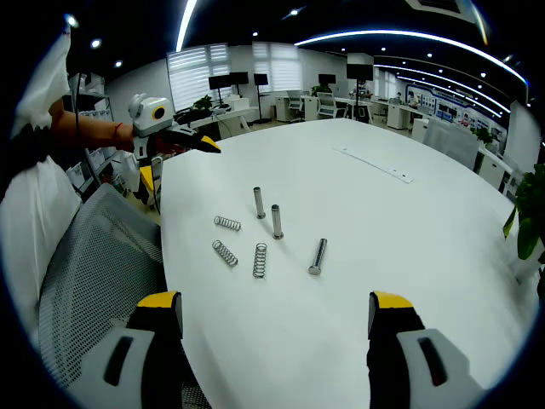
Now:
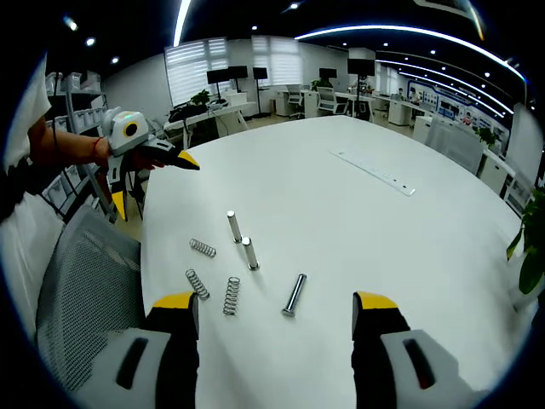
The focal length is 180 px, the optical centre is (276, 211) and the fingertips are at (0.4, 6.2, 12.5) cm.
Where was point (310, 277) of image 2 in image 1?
[329, 241]
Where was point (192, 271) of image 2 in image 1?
[219, 242]
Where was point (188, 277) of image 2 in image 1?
[215, 248]
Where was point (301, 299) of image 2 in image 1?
[323, 259]
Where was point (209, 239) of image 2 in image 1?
[233, 215]
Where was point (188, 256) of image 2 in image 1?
[213, 230]
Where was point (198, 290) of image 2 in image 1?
[227, 259]
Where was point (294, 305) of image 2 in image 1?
[319, 262]
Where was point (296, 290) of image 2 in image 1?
[319, 251]
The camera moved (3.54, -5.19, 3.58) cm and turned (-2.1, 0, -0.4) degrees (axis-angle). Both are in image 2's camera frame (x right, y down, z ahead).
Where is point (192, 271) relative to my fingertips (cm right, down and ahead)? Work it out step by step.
In image 1: (219, 242)
Lens distortion: too large to triangulate
Estimated depth ≈ 24.0 cm
Right of the camera ≈ -12.6 cm
Down from the camera ≈ 9.1 cm
From the fingertips = (right, down, depth) - fingertips = (-12.6, 9.1, 24.0) - (0.4, 6.2, 12.5) = (-13.0, 2.9, 11.5) cm
Between the fingers? no
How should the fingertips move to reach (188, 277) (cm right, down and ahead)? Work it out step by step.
In image 1: (215, 248)
Lens distortion: too large to triangulate
Estimated depth ≈ 23.2 cm
Right of the camera ≈ -13.0 cm
Down from the camera ≈ 9.9 cm
From the fingertips = (right, down, depth) - fingertips = (-13.0, 9.9, 23.2) - (0.4, 6.2, 12.5) = (-13.4, 3.7, 10.7) cm
Between the fingers? no
